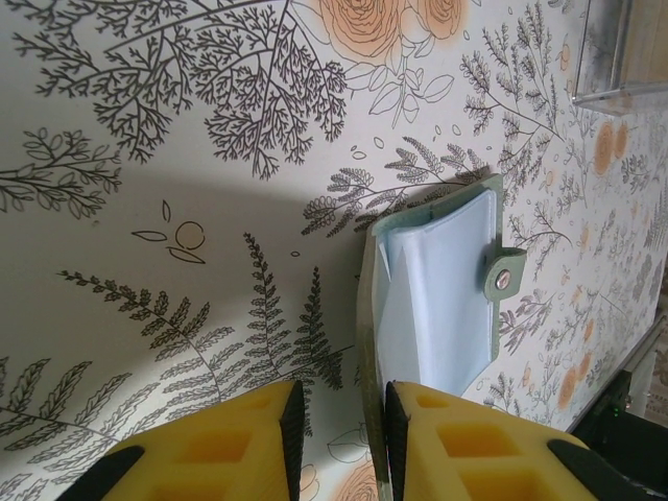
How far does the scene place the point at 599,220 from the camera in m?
0.325

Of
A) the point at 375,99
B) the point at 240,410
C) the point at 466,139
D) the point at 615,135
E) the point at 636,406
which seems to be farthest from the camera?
the point at 636,406

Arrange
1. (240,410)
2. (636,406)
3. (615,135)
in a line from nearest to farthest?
(240,410) → (615,135) → (636,406)

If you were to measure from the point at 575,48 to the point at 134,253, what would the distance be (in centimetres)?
26.1

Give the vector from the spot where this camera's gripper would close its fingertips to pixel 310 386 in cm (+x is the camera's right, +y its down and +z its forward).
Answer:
(-1.1, 1.2, 4.6)

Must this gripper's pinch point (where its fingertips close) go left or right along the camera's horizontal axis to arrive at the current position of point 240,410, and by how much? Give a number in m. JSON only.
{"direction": "left", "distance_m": 0.020}

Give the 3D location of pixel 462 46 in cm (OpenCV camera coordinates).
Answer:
(5.0, -8.2, 16.2)

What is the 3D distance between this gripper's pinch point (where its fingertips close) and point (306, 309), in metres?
0.043

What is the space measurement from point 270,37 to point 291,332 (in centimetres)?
8.5

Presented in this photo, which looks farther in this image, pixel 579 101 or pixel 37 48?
pixel 579 101

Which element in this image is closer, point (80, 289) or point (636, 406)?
point (80, 289)

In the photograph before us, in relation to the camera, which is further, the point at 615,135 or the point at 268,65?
the point at 615,135

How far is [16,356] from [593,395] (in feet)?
1.628

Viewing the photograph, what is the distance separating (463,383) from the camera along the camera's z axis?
0.629 feet

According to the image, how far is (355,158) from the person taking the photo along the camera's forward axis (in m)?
0.134

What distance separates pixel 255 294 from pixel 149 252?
0.107 ft

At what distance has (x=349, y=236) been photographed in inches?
5.46

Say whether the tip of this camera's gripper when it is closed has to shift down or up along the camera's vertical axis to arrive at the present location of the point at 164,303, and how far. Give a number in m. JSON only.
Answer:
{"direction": "up", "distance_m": 0.021}

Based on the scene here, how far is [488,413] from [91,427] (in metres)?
0.088

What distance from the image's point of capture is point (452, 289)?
0.168 metres

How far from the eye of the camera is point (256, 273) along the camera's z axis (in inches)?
4.59

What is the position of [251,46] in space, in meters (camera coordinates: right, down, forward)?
(-0.022, -0.052, 0.103)

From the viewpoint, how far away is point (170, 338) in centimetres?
10.3

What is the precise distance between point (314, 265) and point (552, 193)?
0.188 m

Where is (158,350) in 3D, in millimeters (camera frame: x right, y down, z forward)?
(-45, 25, 101)

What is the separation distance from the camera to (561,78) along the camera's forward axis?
0.229 meters

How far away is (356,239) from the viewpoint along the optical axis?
0.141 m
